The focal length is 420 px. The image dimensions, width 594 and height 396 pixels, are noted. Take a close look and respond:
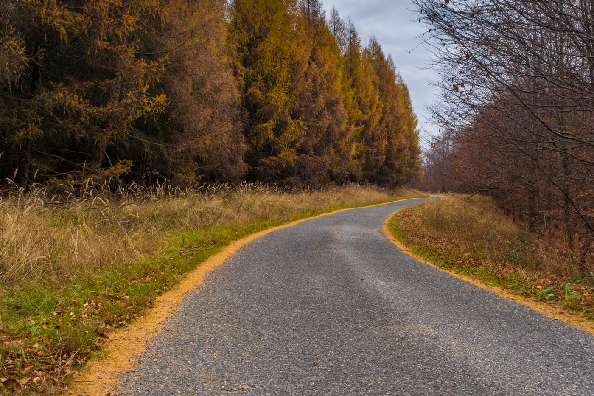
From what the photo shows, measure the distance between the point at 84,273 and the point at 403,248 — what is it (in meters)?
7.06

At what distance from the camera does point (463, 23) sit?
6.00 metres

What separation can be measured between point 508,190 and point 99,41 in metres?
12.6

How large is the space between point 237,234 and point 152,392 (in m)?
8.32

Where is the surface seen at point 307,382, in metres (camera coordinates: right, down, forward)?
(0.08, 1.41, 3.24)

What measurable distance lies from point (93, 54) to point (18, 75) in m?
2.16

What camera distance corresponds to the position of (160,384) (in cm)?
322

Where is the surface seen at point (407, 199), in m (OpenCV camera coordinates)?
(9.43, 0.14, 35.47)

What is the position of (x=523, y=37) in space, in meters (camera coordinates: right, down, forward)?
(3.37, -2.39, 6.08)

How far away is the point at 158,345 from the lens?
4.05m

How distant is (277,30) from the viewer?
2060 cm

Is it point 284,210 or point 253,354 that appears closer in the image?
point 253,354

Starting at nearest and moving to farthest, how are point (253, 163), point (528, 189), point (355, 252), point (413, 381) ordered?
point (413, 381) < point (355, 252) < point (528, 189) < point (253, 163)

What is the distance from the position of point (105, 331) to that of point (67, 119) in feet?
24.5

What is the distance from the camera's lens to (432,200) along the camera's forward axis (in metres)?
28.1

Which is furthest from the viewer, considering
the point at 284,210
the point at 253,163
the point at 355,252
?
the point at 253,163

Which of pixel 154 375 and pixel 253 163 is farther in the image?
pixel 253 163

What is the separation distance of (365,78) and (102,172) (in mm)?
27238

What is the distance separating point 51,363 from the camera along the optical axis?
138 inches

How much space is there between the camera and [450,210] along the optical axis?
17593 mm

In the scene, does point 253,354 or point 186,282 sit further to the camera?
point 186,282

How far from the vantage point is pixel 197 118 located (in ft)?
44.9

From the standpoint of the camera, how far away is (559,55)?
659 centimetres
